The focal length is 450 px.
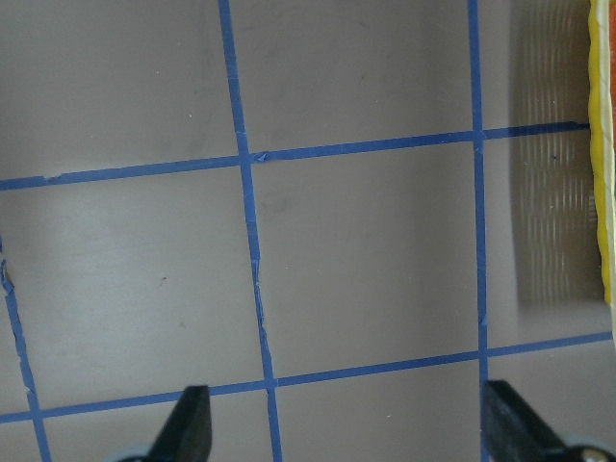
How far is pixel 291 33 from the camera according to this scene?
1.384 feet

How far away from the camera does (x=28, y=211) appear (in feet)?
1.41

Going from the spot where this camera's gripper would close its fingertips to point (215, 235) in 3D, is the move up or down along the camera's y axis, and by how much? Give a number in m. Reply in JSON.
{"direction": "up", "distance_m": 0.053}

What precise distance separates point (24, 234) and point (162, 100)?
187 millimetres

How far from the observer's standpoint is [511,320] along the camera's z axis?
0.50 m

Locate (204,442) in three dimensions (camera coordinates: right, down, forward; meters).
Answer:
(-0.032, 0.064, 0.136)

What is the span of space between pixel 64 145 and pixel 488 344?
48.3cm

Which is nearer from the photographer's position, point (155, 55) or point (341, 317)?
point (155, 55)

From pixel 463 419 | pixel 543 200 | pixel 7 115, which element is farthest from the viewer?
pixel 463 419

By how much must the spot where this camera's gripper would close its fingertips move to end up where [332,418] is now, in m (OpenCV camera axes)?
(0.013, 0.151, 0.338)

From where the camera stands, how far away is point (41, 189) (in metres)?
0.43

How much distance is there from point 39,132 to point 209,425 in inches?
15.10

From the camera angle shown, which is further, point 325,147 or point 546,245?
point 546,245

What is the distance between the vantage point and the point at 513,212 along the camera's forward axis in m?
0.47

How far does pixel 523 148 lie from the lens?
0.46 m

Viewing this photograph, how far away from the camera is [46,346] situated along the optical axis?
455 mm

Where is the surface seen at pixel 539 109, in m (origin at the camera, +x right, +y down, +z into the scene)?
(0.234, -0.124, 0.456)

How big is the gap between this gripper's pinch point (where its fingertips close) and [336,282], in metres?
0.31

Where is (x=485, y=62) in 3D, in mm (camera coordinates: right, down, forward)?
(174, -167, 443)

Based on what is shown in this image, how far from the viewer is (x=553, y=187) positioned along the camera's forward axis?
47.2 centimetres

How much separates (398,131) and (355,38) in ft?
0.32

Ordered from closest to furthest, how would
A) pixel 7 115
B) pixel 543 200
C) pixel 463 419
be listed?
pixel 7 115, pixel 543 200, pixel 463 419

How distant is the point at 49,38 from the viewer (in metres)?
0.40

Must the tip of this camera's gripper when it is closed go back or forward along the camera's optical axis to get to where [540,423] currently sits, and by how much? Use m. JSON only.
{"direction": "back", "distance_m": 0.044}

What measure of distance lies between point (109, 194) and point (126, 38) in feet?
0.48

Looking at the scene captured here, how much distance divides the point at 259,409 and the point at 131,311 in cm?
17.3
